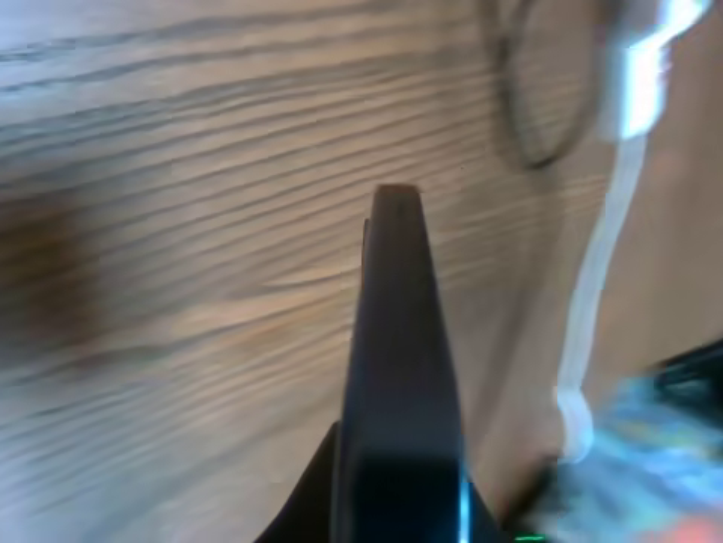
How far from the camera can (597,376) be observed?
0.714m

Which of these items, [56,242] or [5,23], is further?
[56,242]

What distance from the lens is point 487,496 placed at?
49.3 centimetres

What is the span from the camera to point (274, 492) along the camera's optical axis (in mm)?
251

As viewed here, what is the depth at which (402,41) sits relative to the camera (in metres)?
0.235

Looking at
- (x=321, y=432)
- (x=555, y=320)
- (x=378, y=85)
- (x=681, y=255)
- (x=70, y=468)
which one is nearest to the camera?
(x=70, y=468)

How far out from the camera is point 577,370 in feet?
2.042

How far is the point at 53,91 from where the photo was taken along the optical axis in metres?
0.137

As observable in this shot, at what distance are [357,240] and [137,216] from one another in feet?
0.364

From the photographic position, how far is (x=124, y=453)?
0.182m

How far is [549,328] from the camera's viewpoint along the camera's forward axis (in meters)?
0.500

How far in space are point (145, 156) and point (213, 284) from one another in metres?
0.055

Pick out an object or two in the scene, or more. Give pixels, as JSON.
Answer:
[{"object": "thick white cord", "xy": [604, 242]}, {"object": "phone", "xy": [399, 362]}]

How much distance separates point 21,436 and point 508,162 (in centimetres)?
31.1

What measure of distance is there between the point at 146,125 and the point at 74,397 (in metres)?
0.093

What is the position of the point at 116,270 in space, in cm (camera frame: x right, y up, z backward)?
(-8.1, 0.0, -16.3)

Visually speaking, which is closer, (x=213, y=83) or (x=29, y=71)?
(x=29, y=71)

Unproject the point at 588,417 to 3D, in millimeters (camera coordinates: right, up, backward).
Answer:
(344, -220, -735)
